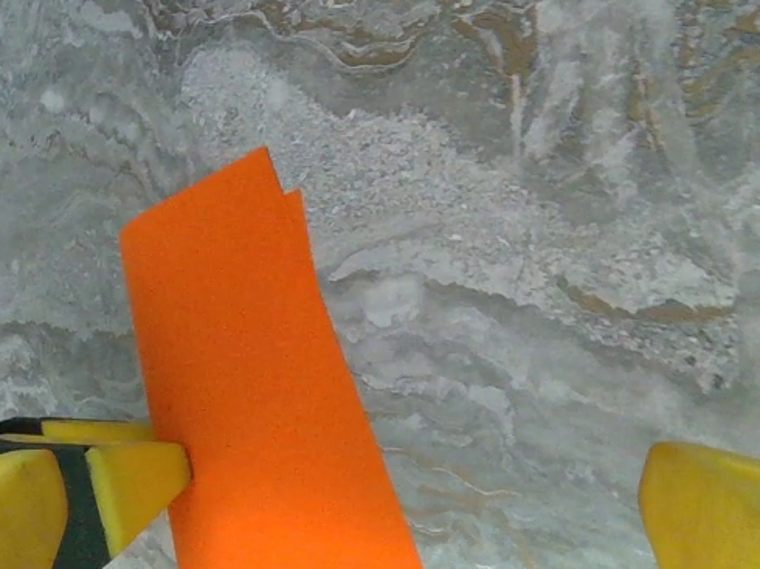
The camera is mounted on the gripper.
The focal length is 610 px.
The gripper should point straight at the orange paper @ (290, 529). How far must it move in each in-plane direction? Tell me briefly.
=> Approximately 2.1 centimetres to the left and 11.6 centimetres down.
